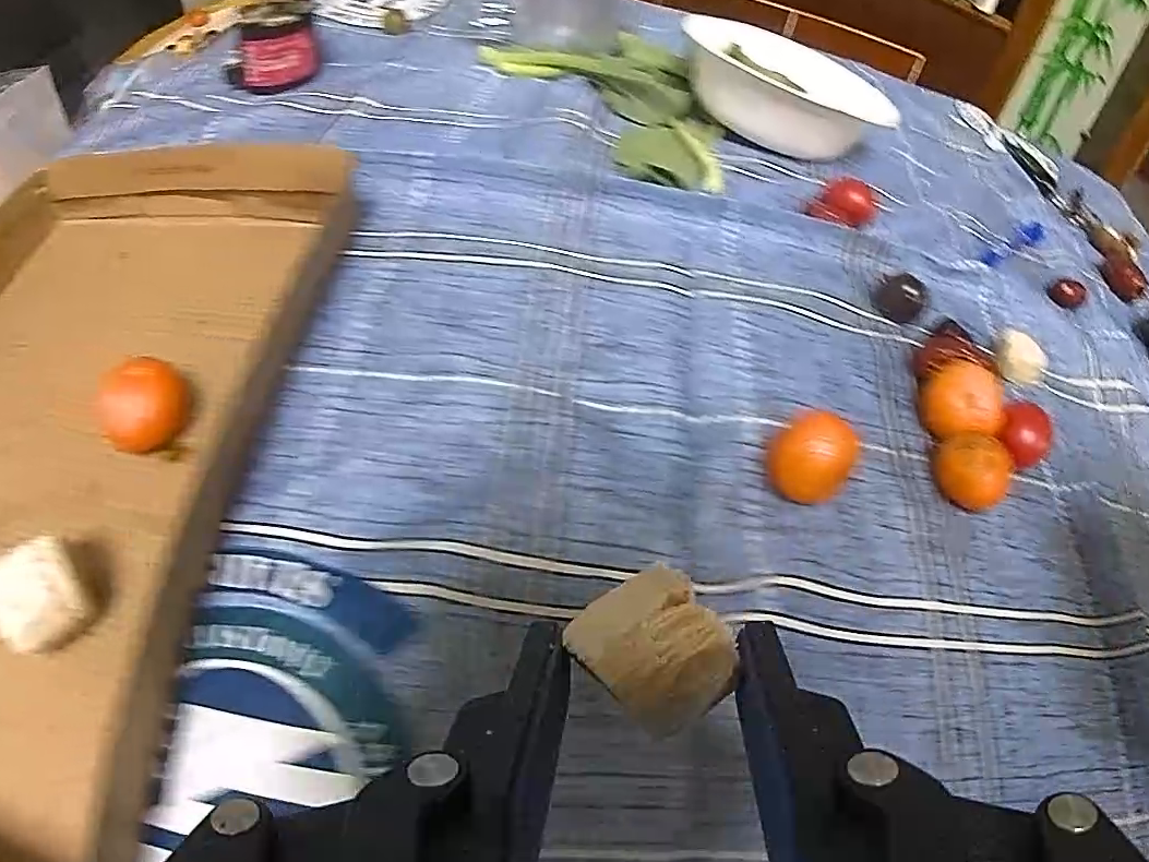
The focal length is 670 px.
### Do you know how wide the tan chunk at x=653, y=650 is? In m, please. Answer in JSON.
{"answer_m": 0.027}

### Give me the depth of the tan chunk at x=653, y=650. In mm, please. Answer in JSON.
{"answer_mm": 105}

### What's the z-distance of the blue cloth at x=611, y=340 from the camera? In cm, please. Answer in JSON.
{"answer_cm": 26.2}

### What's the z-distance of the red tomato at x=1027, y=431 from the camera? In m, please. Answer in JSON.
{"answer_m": 0.259}

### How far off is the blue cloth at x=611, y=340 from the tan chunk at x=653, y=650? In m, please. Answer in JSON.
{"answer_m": 0.177}

